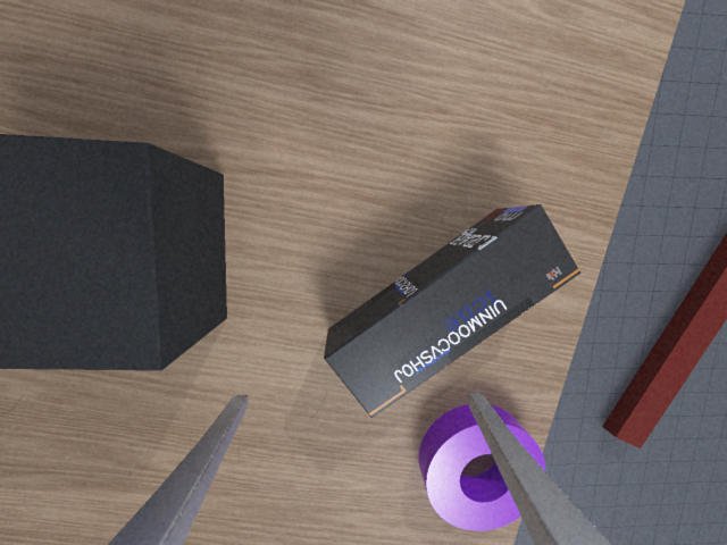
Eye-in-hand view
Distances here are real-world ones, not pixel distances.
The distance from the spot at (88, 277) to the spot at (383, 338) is 4.3 inches.
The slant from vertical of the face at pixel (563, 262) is 90 deg.
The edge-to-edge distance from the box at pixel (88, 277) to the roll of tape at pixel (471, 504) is 5.5 inches.
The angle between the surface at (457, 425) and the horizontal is 89 deg.
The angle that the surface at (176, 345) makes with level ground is 90 deg.
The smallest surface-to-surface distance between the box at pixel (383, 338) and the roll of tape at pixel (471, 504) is 2.0 inches.
